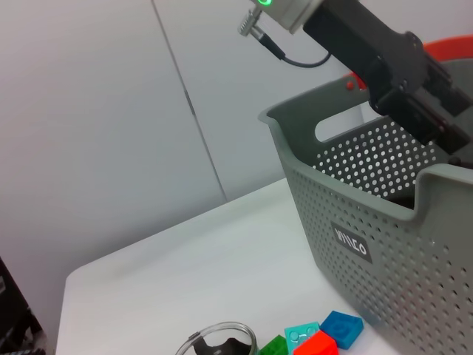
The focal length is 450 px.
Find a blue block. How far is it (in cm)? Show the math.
Pixel: (342, 327)
Edges: (328, 315), (356, 338)
Apparent span = √((356 - 328)² + (338 - 315)²) = 36 px
True span ≈ 3.2 cm
Depth = focal length · true span / apparent span = 450 · 3.2 / 36 = 40.0 cm
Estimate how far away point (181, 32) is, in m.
0.764
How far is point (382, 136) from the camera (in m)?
0.551
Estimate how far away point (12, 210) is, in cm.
78.9
